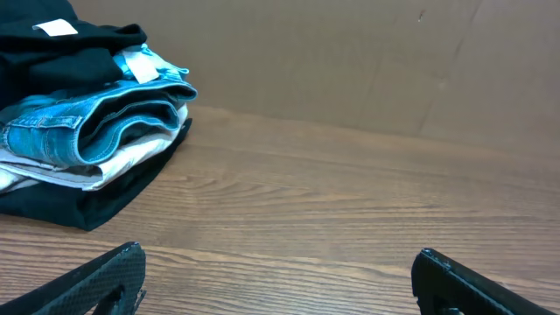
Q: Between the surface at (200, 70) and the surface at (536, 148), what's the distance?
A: 0.804m
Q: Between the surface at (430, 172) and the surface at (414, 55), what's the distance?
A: 0.232m
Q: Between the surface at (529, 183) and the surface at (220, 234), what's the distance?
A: 0.600m
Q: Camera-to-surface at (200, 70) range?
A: 0.561m
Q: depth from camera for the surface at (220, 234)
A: 0.316m
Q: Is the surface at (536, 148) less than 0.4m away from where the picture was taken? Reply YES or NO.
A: NO
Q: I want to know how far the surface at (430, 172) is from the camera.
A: 0.518m
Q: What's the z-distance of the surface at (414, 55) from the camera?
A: 0.555m
